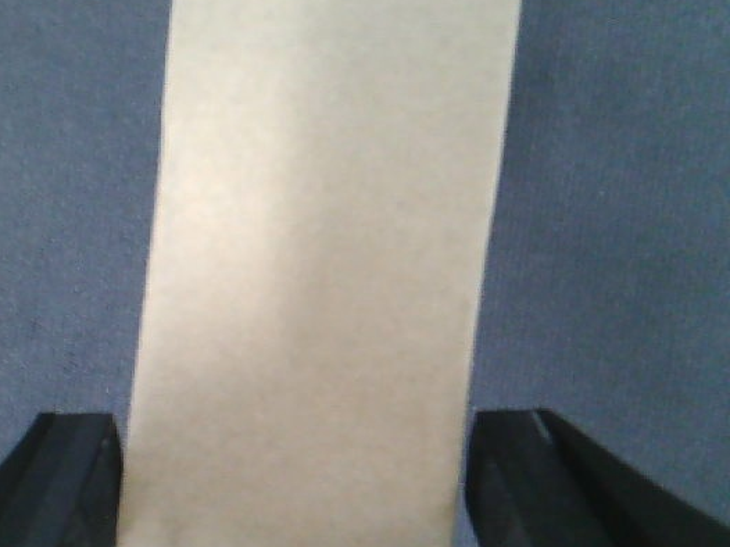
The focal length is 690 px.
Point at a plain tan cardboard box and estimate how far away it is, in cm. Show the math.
Position in the image: (336, 90)
Opposite edges: (149, 275), (475, 309)
Size in pixels = √((475 - 149)² + (309 - 275)²) = 328 px
True size ≈ 4.7 cm
Distance from the camera = focal length · true size / size in pixels = 690 · 4.7 / 328 = 9.9 cm
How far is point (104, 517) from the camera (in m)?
0.094
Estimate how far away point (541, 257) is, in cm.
25.0
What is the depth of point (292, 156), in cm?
9.8
